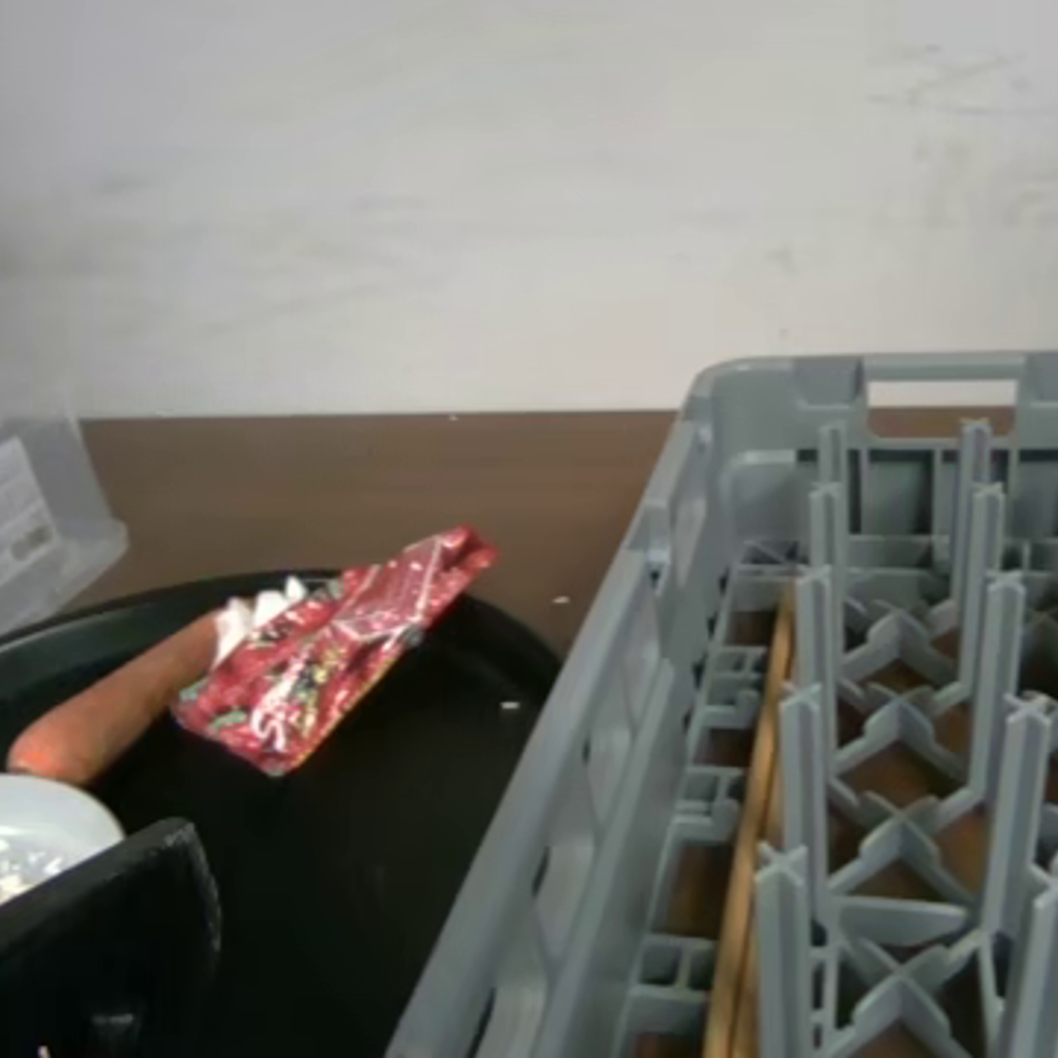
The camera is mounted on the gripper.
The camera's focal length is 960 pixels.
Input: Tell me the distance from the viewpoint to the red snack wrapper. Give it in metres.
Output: 0.37
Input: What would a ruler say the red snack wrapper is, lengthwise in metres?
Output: 0.12
